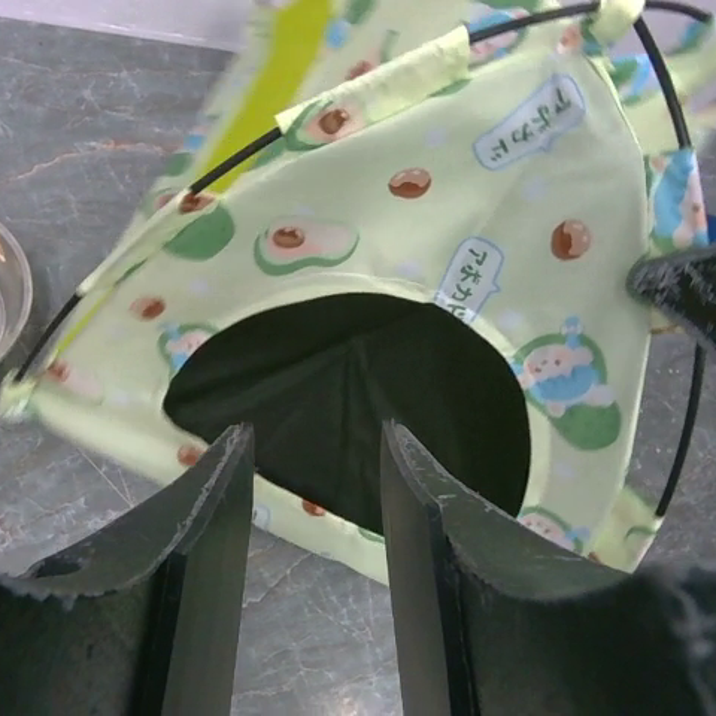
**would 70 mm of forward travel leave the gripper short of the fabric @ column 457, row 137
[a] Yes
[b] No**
[a] Yes

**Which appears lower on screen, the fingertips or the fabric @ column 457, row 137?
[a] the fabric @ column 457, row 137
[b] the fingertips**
[b] the fingertips

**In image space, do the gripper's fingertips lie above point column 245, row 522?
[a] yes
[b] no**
[a] yes

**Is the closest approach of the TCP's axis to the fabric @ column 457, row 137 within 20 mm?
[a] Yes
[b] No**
[b] No

